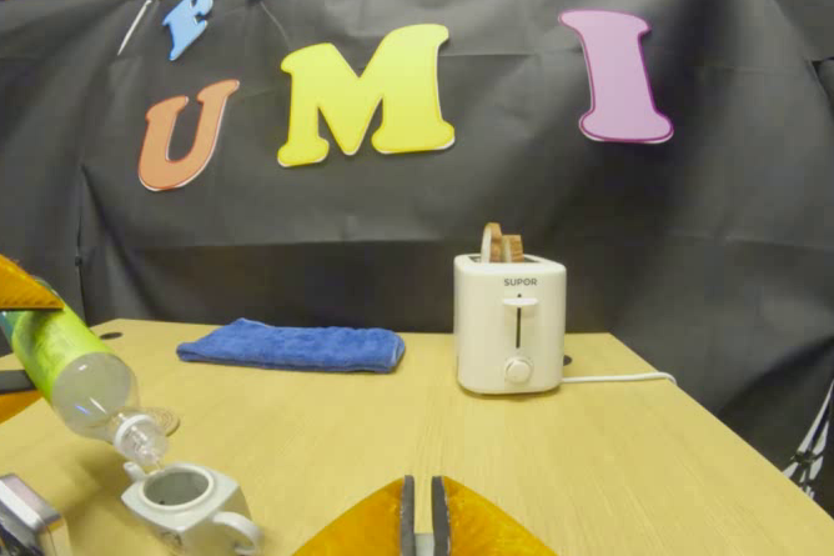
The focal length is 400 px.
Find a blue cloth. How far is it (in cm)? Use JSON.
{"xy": [255, 344], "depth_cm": 58.1}
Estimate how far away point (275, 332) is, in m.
0.648
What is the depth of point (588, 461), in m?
0.291
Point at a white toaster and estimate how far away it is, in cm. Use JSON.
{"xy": [510, 294], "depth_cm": 41.6}
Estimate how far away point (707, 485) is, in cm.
22.1
